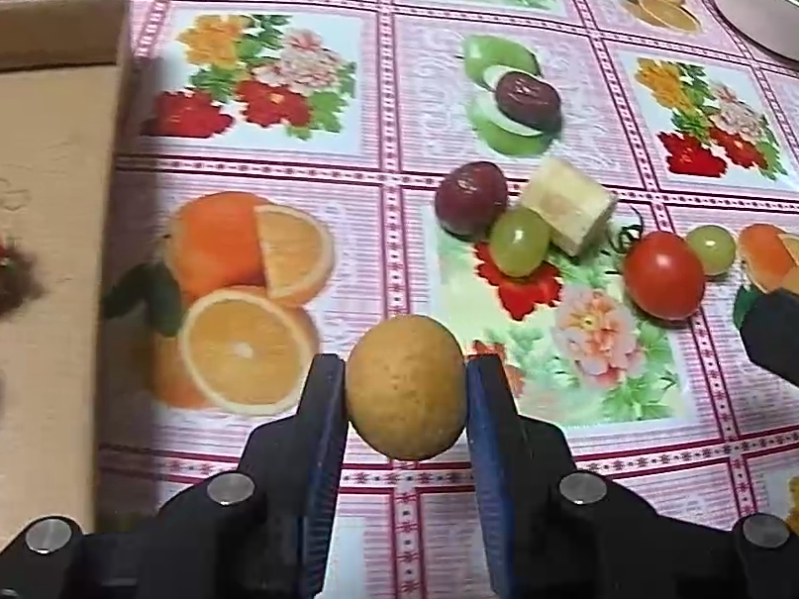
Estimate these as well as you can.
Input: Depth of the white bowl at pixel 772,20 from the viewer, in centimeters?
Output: That's 34.1 centimeters.
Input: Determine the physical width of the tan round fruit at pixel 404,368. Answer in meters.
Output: Just about 0.023 meters.
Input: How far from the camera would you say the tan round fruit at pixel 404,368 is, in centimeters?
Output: The tan round fruit at pixel 404,368 sits about 11.0 centimeters away.
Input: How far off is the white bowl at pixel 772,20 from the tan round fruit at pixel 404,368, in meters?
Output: Roughly 0.374 meters.
